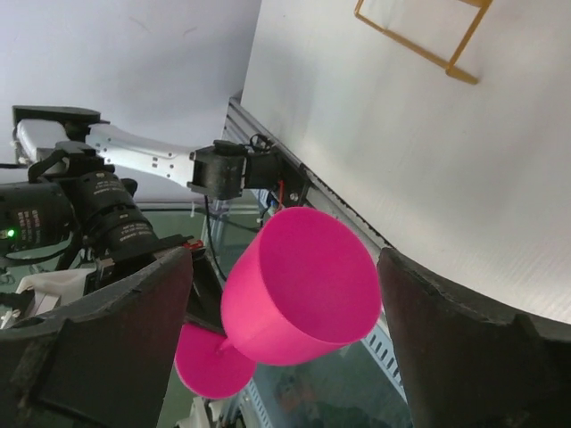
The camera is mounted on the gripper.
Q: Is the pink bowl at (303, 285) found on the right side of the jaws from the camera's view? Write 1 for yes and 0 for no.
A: 1
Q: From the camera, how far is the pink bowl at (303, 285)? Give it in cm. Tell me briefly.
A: Looks like 19.2 cm.
